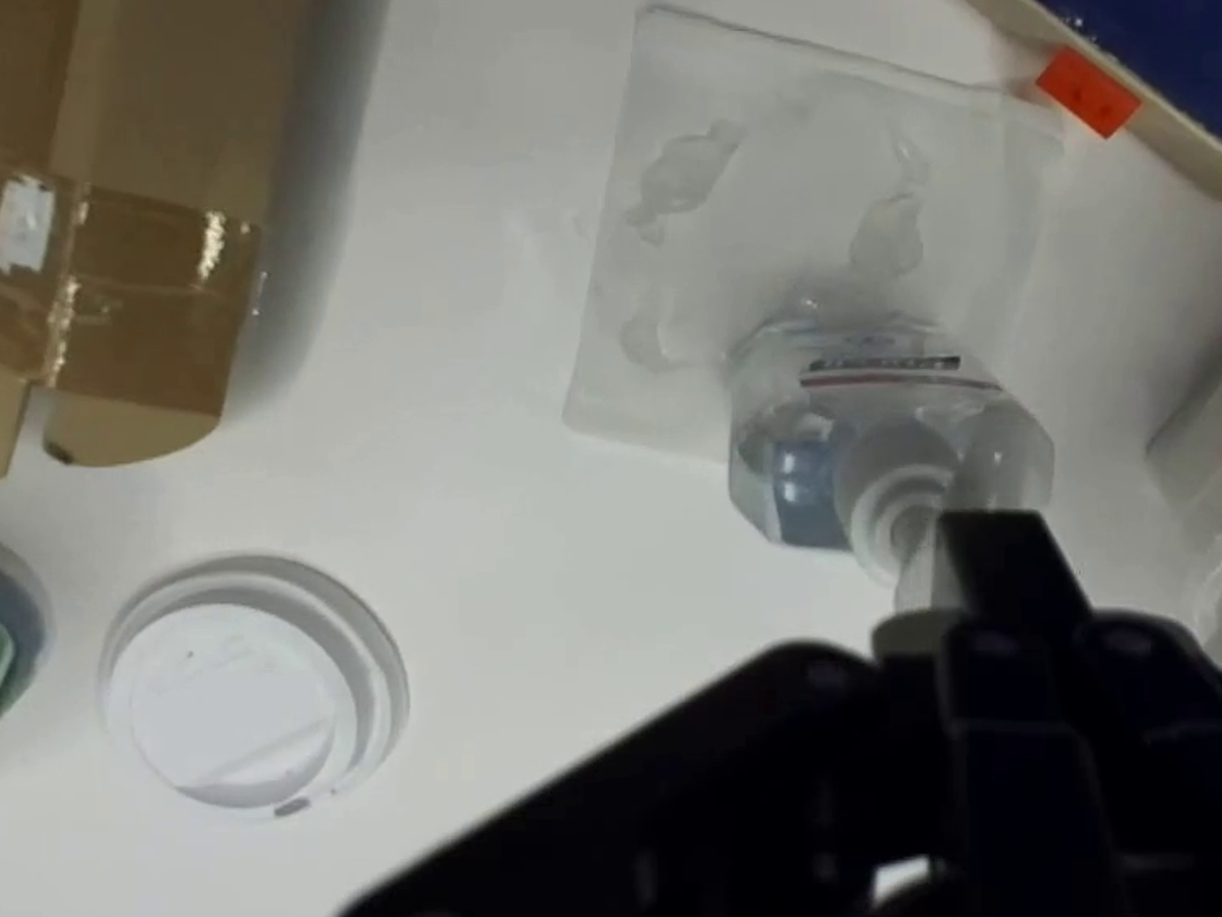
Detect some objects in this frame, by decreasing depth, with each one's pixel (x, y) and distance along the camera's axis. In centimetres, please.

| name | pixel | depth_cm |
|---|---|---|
| white plastic cup lid | [249, 686] | 36.0 |
| clear plastic sheet | [753, 171] | 33.6 |
| clear plastic pump bottle | [853, 431] | 23.9 |

